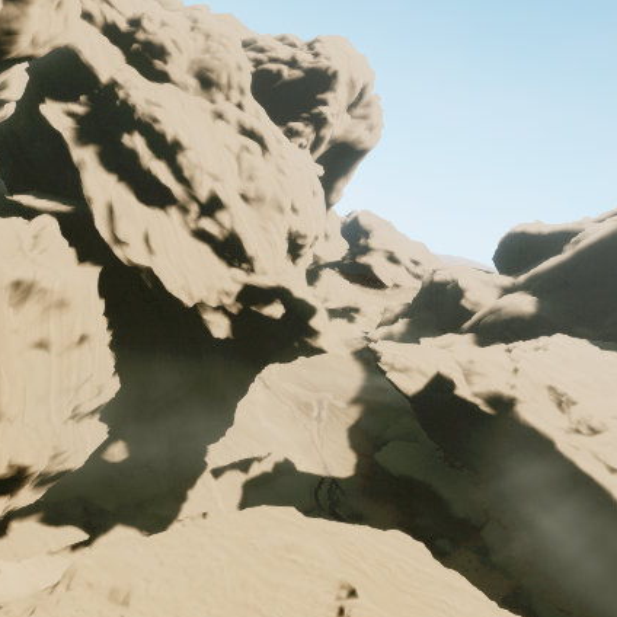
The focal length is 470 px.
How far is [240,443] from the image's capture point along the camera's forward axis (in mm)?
51106

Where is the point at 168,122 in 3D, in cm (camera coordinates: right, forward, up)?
(-1221, 4461, 1643)

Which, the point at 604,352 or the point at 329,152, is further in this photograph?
the point at 329,152

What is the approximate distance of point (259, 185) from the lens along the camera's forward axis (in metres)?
46.8

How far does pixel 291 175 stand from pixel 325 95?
23.9 m

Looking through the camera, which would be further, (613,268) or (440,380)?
(613,268)

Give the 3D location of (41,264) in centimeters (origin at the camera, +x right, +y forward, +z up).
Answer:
(-1721, 3312, 277)

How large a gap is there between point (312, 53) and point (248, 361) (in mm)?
47790

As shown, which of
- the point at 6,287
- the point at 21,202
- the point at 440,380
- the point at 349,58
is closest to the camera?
the point at 6,287

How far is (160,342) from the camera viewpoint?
40.0 metres

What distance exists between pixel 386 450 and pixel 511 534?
17.0m

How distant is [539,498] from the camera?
1464 inches

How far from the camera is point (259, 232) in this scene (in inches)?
1763

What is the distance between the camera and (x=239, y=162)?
4767 cm

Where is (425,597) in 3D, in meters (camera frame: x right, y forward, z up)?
(5.92, 22.05, -14.55)

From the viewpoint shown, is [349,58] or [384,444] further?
[349,58]

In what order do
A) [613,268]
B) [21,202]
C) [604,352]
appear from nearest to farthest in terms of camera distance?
[21,202]
[604,352]
[613,268]

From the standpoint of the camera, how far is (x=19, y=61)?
102ft

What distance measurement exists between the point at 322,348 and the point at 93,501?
21779 mm

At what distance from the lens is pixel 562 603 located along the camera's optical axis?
32.8 meters

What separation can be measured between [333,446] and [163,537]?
4000 cm

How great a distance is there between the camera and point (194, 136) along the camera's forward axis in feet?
148

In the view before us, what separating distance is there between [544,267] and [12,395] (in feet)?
241
